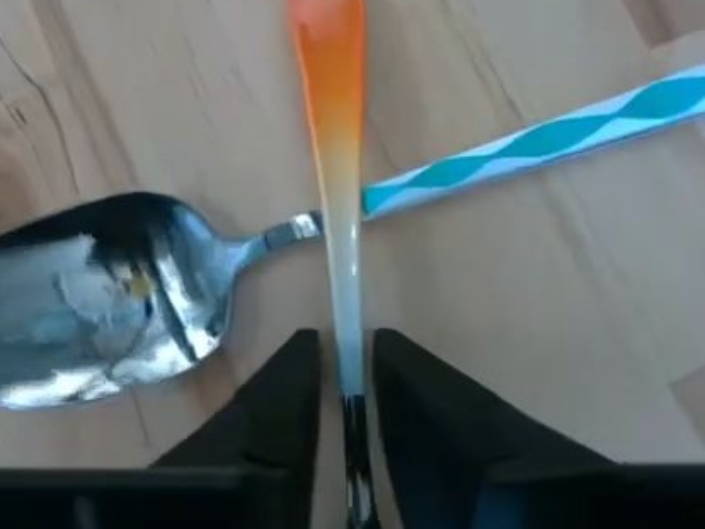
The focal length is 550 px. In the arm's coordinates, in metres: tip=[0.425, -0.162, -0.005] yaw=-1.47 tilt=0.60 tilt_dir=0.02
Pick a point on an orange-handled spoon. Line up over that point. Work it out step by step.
Orange-handled spoon: at (324, 152)
Spot straight below the gripper: (350, 356)
Gap right in the image ≈ -0.006 m
Gap up in the image ≈ 0.037 m
Image right, in the arm's axes = (cos(yaw), sin(yaw)) = (cos(-1.47), sin(-1.47)) = (0.101, -0.995)
Image up, in the arm's axes = (-sin(yaw), cos(yaw)) = (0.995, 0.101)
Move = gap right · image right + gap up · image up = -0.006 · (0.101, -0.995) + 0.037 · (0.995, 0.101) = (0.036, 0.010) m
New position = tip + move = (0.425, -0.162) + (0.036, 0.010) = (0.461, -0.152) m
Distance to move = √(0.036² + 0.010²) = 0.037 m
Lined up already (within 0.02 m)? 0.037 ≥ 0.02, so no
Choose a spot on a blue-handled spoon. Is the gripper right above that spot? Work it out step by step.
Blue-handled spoon: at (314, 228)
Spot straight below the gripper: (350, 356)
Gap right in the image ≈ -0.009 m
Gap up in the image ≈ 0.023 m
Image right, in the arm's axes = (cos(yaw), sin(yaw)) = (cos(-1.47), sin(-1.47)) = (0.101, -0.995)
Image up, in the arm's axes = (-sin(yaw), cos(yaw)) = (0.995, 0.101)
Move = gap right · image right + gap up · image up = -0.009 · (0.101, -0.995) + 0.023 · (0.995, 0.101) = (0.022, 0.011) m
New position = tip + move = (0.425, -0.162) + (0.022, 0.011) = (0.447, -0.151) m
Distance to move = √(0.022² + 0.011²) = 0.025 m
Lined up (within 0.02 m)? 0.025 ≥ 0.02, so no
